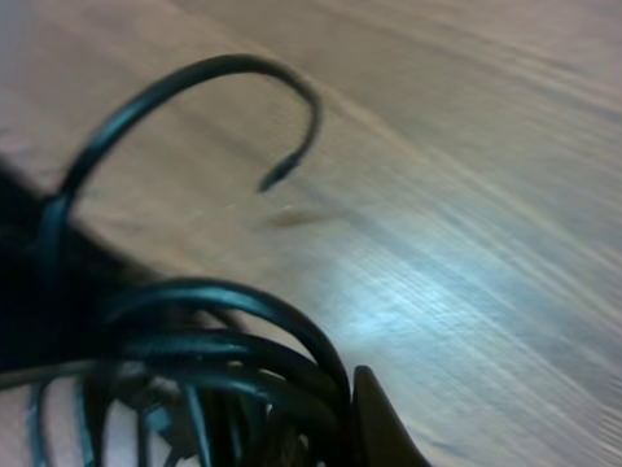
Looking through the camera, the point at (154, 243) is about 0.302 m away.
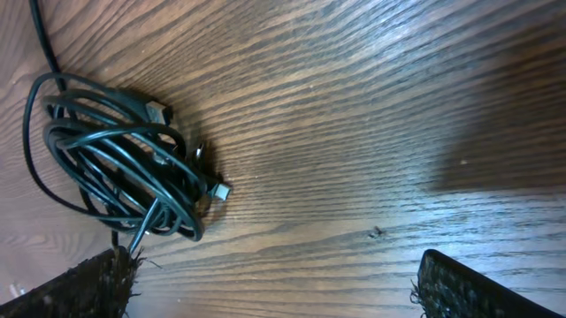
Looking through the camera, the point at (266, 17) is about 0.116 m away.
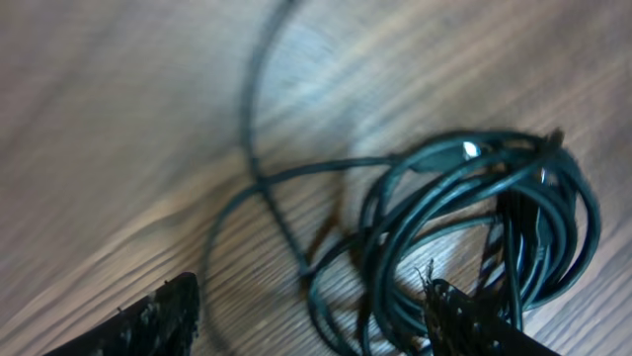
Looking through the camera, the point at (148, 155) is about 0.158 m away.
